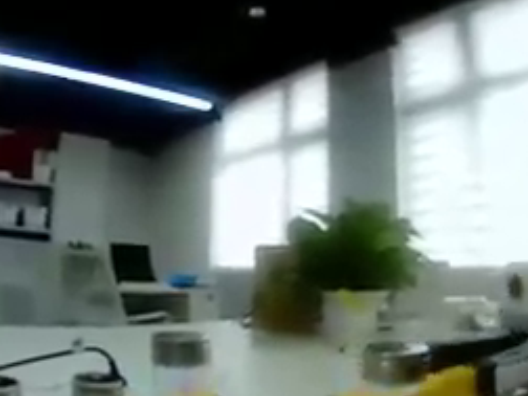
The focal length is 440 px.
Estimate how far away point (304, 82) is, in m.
3.817
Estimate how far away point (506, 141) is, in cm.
235.3
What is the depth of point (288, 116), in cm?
393.9
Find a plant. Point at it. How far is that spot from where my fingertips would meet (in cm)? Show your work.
Where the fingertips would meet: at (268, 375), depth ≈ 12.4 cm
Plant: at (359, 248), depth ≈ 108.7 cm
Ahead = object depth − fingertip depth = 108.7 − 12.4 = 96.3 cm
Right of the fingertips ≈ 21.0 cm
Down from the fingertips ≈ 5.3 cm
Distance = √(ahead² + right² + down²) = √(96.3² + 21.0² + 5.3²) = 98.7 cm
